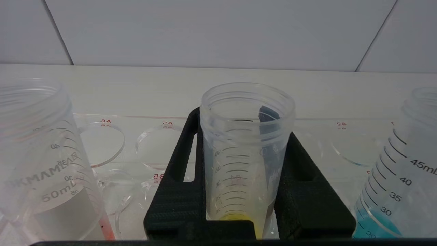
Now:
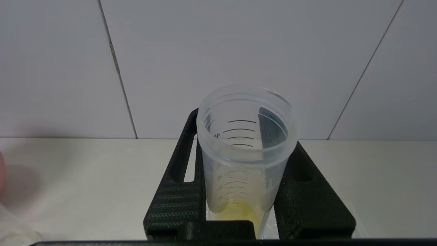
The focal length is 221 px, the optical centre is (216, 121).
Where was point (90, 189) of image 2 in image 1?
out of view
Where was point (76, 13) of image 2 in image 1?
out of view
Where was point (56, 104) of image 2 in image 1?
out of view
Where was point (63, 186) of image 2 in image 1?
out of view
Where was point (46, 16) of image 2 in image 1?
out of view
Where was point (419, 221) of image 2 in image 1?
out of view
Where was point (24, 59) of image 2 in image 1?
out of view
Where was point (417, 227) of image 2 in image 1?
out of view
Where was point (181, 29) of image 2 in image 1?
out of view
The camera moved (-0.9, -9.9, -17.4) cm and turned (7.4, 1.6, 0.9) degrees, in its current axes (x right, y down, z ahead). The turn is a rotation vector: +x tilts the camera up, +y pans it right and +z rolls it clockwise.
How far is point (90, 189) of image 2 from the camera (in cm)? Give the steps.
Same point in image 1: out of view, so can't triangulate
Depth by eye ≈ 36.6 cm
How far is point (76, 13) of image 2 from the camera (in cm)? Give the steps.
Same point in image 1: out of view, so can't triangulate
Depth by eye ≈ 29.2 cm
